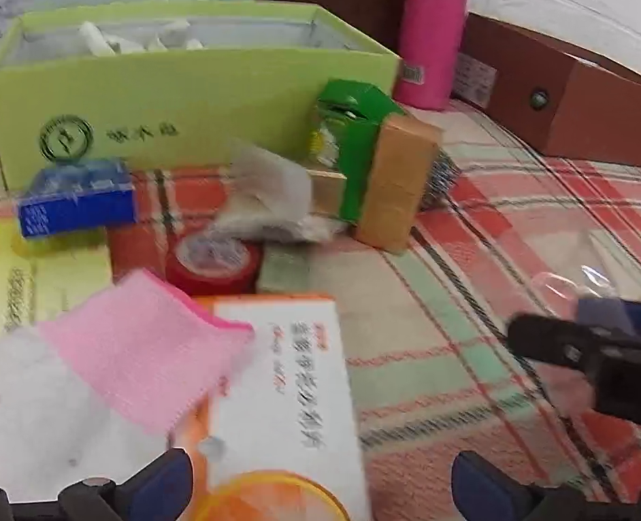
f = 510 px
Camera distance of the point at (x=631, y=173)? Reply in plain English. The point at (x=631, y=173) sits about 20.7 inches away.
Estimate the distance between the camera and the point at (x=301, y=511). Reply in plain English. Around 5.8 inches.
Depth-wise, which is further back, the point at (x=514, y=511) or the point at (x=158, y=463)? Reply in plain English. The more distant is the point at (x=158, y=463).
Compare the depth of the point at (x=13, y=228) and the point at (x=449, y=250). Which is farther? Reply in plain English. That's the point at (x=449, y=250).
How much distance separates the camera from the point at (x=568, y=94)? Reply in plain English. It's roughly 17.1 inches from the lens.
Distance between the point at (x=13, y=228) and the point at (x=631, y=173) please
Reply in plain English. I'd say 24.3 inches.
